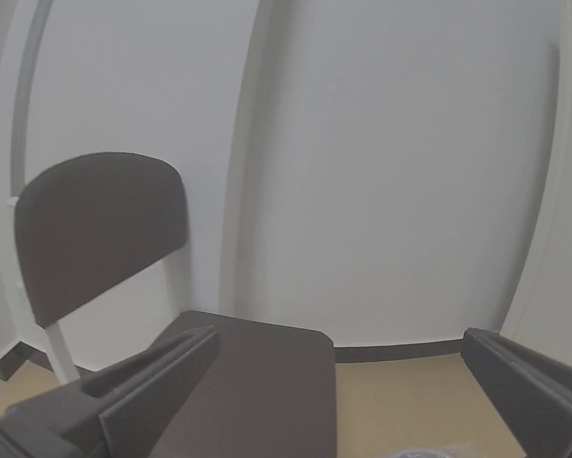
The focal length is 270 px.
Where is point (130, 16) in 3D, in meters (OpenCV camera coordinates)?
(-0.399, -0.483, 0.487)

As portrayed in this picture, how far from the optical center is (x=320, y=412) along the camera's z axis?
408 millimetres

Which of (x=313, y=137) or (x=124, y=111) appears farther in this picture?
(x=313, y=137)

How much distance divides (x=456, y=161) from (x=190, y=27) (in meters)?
0.958

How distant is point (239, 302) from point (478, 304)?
1.069 meters

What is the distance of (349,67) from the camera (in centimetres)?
76.4

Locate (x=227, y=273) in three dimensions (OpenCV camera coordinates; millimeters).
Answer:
(-164, 124, 751)

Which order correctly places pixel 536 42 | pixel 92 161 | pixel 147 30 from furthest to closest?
pixel 536 42 > pixel 147 30 > pixel 92 161

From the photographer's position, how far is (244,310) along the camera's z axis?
3.334 ft

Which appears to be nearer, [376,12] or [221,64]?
[221,64]

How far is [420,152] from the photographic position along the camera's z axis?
844 mm

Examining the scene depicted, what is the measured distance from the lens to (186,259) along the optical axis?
646 mm

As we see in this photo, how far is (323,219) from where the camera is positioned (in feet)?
3.003

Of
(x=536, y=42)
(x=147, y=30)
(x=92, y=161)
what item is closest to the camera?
(x=92, y=161)

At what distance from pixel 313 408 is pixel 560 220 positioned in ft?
3.115

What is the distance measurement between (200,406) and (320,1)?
110.8 cm

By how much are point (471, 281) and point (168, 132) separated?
1249 millimetres

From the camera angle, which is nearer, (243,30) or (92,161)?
(92,161)

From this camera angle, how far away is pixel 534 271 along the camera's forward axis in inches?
28.06

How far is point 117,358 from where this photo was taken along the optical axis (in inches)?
28.25

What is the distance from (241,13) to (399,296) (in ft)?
3.547

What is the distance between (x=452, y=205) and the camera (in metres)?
0.902

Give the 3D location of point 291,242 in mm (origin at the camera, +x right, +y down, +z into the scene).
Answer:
(18, 46, 938)
